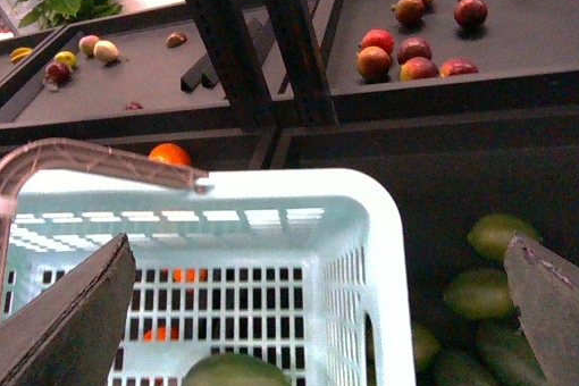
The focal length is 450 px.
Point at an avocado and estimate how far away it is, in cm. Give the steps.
Pixel: (235, 382)
Opposite edges: (182, 380), (291, 380)
Span in the image = 291 - 182 = 109 px
Real span ~ 10.2 cm
Distance = focal length * real span / span in the image = 450 * 10.2 / 109 = 42.1 cm
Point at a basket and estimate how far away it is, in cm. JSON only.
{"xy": [250, 189], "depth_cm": 28.8}
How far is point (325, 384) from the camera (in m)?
0.427
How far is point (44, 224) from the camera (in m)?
0.362
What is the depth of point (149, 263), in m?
0.467
